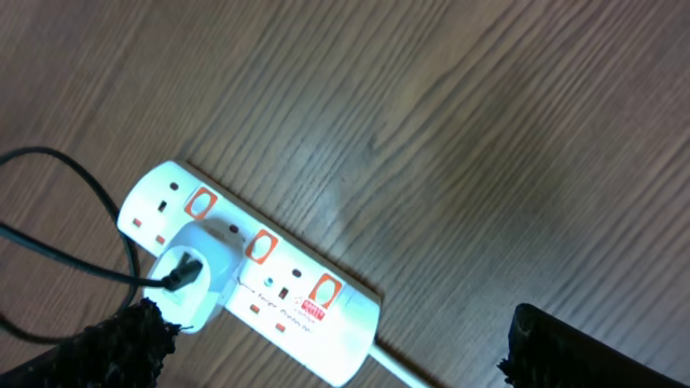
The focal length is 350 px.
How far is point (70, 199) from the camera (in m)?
0.291
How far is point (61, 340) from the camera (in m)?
0.301
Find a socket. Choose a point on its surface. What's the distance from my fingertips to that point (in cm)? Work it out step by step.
Where the fingertips would meet: pixel (341, 320), depth ≈ 9.5 cm
Socket: pixel (295, 298), depth ≈ 23.9 cm
Forward = object depth - fingertip depth = 23.9 - 9.5 = 14.4 cm
Right of the fingertips ≈ -3.1 cm
Down from the fingertips ≈ 3.8 cm
Distance = sqrt(forward^2 + right^2 + down^2) = sqrt(14.4^2 + (-3.1)^2 + 3.8^2) = 15.2 cm
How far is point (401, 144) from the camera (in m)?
0.248
